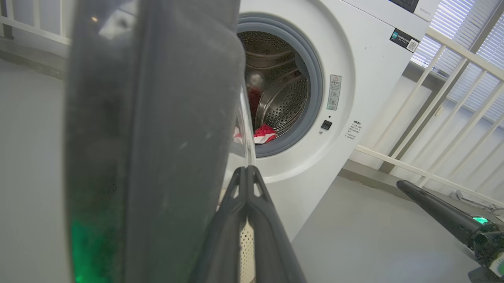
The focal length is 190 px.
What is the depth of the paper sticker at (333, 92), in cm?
43.6
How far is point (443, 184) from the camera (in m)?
1.354
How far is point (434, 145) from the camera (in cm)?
127.2
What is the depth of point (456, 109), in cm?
113.6
